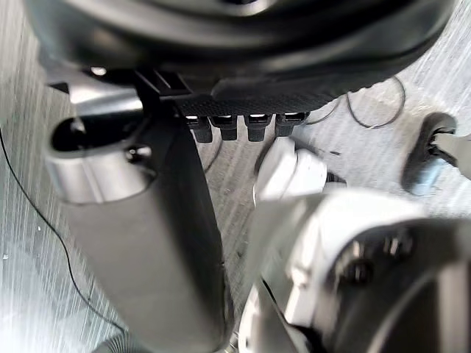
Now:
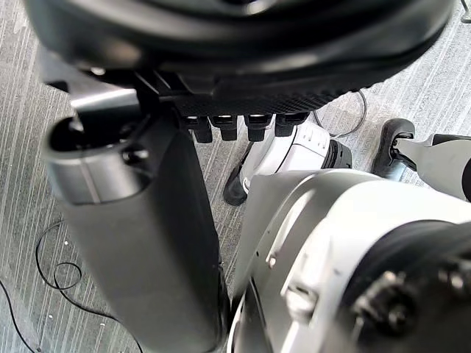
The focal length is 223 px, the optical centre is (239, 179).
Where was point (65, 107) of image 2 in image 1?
hidden
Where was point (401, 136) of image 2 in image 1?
[441, 131]
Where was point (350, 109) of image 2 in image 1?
[387, 100]
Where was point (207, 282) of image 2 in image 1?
on the gripper
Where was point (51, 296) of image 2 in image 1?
hidden
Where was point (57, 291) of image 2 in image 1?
hidden
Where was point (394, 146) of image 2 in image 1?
[432, 142]
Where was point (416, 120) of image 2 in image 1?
[460, 115]
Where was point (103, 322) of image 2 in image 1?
hidden
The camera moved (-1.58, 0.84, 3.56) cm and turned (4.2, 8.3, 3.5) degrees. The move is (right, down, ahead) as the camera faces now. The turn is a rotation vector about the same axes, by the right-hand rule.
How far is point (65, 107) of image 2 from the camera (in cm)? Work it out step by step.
Same point in image 1: hidden, so can't triangulate
Depth by eye ≈ 62.9 cm
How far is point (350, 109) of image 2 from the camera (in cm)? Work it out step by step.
Same point in image 1: (387, 100)
Lens distortion: small
Without the rotation = (387, 100) rotated by (-4.2, -8.3, -3.5) degrees = (338, 116)
Disparity in x = 338 - 350 = -12 px
Pixels from centre = 338 - 239 = 99 px
Depth = (focal length × move right - pixels from centre × move ahead) / disparity = (223 × (-1.58) - 99 × 3.56) / (-12) = (-352.34 - 352.44) / (-12) = -704.78 / (-12) = 58.7 cm
